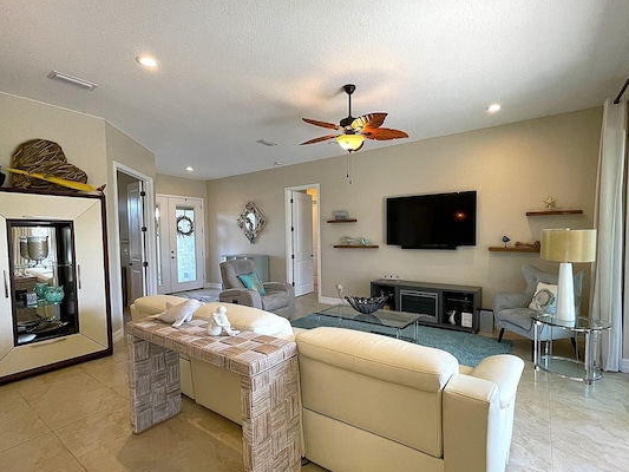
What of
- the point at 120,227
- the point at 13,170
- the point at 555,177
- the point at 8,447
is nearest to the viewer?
the point at 8,447

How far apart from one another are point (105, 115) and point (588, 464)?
16.8 feet

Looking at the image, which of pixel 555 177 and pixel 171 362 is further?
pixel 555 177

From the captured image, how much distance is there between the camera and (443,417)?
45.9 inches

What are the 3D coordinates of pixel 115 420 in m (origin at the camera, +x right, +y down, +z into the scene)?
(-1.41, 1.31, 2.24)

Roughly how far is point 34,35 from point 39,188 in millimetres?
1461

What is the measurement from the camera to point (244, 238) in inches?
284

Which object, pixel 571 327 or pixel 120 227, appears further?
pixel 120 227

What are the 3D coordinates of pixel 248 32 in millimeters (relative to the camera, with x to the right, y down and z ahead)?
(-430, -1344, 2173)

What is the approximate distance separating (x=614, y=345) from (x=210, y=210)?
7588 millimetres

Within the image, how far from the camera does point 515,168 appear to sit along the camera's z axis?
3.92 meters

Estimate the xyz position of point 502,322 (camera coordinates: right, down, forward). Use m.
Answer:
(2.07, 0.96, 3.28)

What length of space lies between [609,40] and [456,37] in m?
1.12

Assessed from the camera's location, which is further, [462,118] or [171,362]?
[462,118]

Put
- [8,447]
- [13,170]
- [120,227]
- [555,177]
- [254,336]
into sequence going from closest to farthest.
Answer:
1. [254,336]
2. [8,447]
3. [13,170]
4. [555,177]
5. [120,227]

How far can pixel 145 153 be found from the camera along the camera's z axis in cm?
495

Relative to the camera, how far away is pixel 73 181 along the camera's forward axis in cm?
341

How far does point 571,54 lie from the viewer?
236 cm

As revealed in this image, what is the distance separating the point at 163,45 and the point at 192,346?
2076mm

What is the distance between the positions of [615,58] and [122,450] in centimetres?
448

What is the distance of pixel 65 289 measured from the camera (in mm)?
3357

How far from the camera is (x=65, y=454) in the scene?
6.27 feet

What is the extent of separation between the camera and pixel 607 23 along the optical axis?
6.53ft
